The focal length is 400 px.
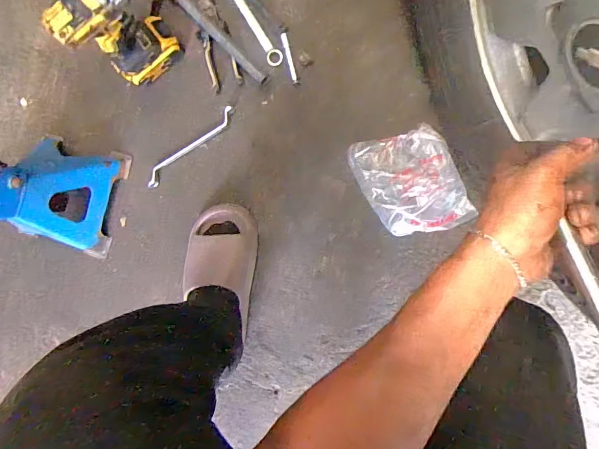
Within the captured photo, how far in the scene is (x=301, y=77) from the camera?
697 millimetres

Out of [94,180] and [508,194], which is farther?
[94,180]

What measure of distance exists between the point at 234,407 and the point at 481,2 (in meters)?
0.727

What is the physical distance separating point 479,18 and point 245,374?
2.179 ft

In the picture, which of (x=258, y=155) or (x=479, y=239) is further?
(x=258, y=155)

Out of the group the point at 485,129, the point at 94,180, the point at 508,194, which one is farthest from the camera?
the point at 94,180

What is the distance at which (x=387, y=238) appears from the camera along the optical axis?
0.702m

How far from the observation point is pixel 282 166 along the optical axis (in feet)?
2.362

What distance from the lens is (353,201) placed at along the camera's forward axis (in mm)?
703

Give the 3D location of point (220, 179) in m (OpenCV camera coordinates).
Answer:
(-0.146, -0.083, 0.721)

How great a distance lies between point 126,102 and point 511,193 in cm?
67.6

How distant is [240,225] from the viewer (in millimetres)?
702

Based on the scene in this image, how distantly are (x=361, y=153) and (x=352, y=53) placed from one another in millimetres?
179

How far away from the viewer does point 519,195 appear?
1.013ft

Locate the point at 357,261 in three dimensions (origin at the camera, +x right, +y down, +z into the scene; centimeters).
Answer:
(9.7, 6.2, 71.4)

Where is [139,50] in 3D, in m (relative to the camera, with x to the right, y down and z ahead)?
(-0.266, -0.290, 0.631)

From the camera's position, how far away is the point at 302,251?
2.357 ft

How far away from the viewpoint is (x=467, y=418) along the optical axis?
0.395m

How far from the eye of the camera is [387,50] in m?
0.688

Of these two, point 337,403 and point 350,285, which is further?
point 350,285

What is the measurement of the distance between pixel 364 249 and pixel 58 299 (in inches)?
25.23

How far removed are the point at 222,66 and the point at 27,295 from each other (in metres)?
0.586

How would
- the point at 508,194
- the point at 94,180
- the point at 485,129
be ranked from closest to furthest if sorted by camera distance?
1. the point at 508,194
2. the point at 485,129
3. the point at 94,180
